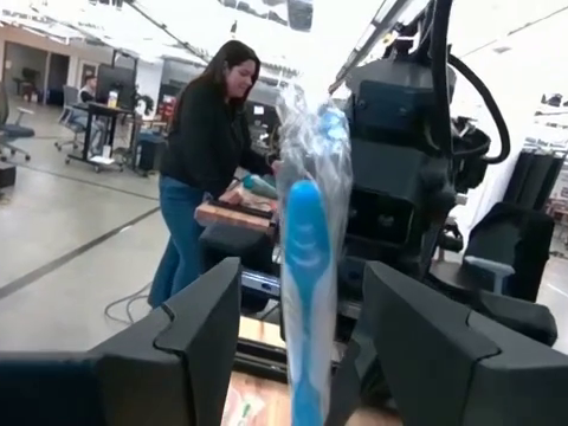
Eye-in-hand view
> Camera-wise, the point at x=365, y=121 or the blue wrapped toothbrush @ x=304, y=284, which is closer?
the blue wrapped toothbrush @ x=304, y=284
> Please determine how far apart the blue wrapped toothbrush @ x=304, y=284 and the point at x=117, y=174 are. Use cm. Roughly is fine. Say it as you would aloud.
five hundred ninety-seven centimetres
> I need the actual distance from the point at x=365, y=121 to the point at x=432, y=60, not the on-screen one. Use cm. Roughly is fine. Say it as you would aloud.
five centimetres
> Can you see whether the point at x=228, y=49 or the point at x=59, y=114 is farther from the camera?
the point at x=59, y=114
